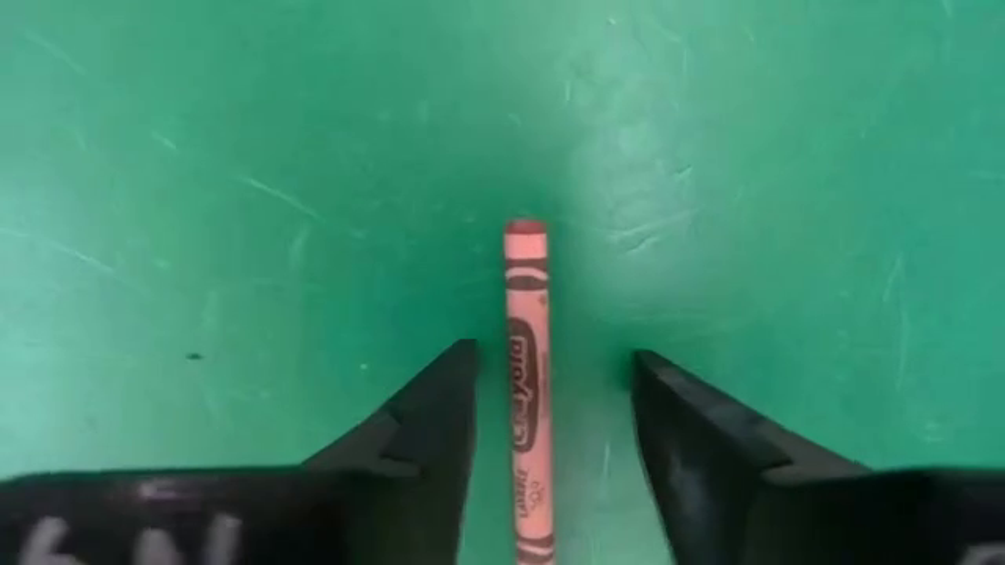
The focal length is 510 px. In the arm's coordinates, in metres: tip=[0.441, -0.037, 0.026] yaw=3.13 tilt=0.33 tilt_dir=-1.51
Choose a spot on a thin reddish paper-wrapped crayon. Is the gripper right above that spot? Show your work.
Thin reddish paper-wrapped crayon: pixel (528, 385)
Spot straight below the gripper: (556, 367)
Offset right in the picture ≈ -0.006 m
Offset up in the picture ≈ -0.002 m
Picture right, in the arm's axes = (cos(yaw), sin(yaw)) = (cos(3.13), sin(3.13)) = (-1.000, 0.012)
Picture up, in the arm's axes = (-sin(yaw), cos(yaw)) = (-0.012, -1.000)
Move = offset right · picture right + offset up · picture up = -0.006 · (-1.000, 0.012) + (-0.002) · (-0.012, -1.000) = (0.006, 0.002) m
Goal = tip + move = (0.441, -0.037) + (0.006, 0.002) = (0.447, -0.035) m
Distance to move = √(0.006² + 0.002²) = 0.006 m
Lined up (within 0.02 m)? 0.006 < 0.02, so yes
